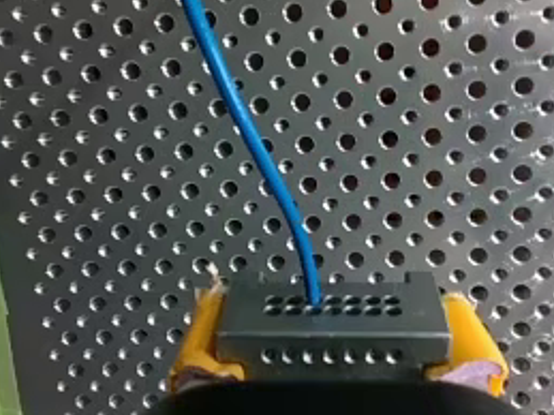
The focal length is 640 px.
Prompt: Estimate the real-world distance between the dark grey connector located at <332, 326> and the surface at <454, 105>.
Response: about 205 millimeters

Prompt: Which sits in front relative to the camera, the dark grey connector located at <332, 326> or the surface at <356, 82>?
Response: the dark grey connector located at <332, 326>

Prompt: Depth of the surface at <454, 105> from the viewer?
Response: about 289 millimeters

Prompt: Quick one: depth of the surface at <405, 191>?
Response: about 305 millimeters

